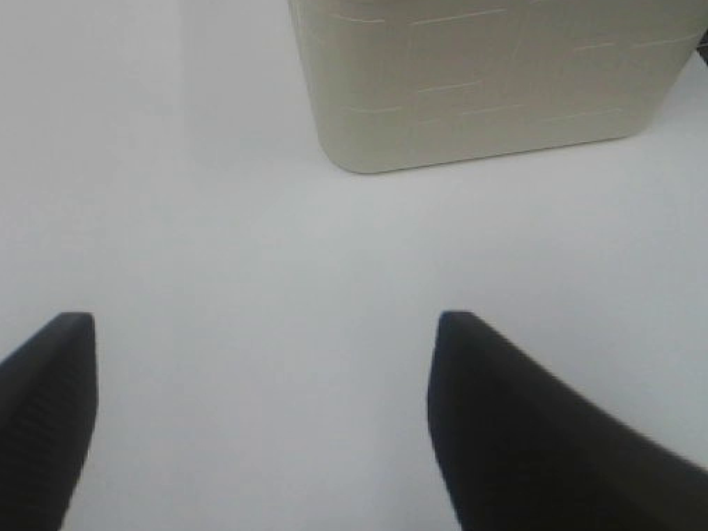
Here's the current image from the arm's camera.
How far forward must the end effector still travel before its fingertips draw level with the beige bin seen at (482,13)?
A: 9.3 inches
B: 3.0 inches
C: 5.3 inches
A

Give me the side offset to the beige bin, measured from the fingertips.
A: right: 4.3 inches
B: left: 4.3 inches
A

